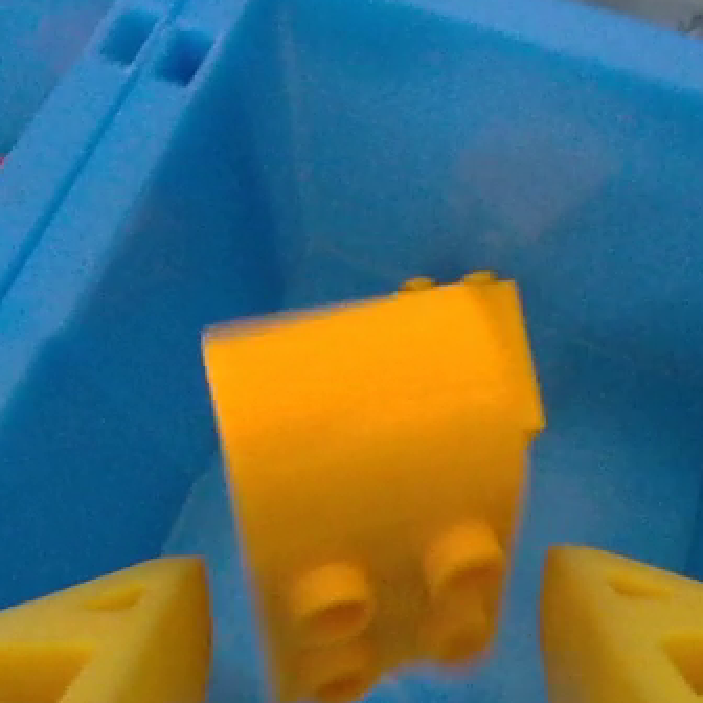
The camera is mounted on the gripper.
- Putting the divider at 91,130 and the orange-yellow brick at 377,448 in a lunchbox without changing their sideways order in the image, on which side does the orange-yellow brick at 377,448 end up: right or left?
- Right.
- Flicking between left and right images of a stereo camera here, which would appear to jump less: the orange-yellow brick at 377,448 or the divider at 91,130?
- The divider.
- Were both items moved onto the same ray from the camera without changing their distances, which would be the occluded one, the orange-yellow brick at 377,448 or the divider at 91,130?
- The divider.
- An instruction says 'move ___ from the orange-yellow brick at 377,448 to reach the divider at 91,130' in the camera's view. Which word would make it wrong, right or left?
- Right.
